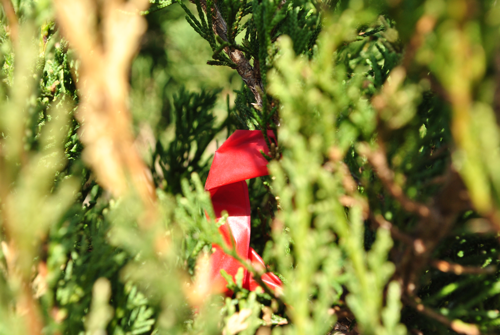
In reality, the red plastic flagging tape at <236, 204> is 2.5 centimeters wide.
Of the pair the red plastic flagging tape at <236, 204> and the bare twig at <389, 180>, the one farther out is the red plastic flagging tape.
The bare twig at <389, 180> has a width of 0.6 centimeters.
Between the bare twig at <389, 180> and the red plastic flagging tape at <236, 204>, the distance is 11.2 centimeters.
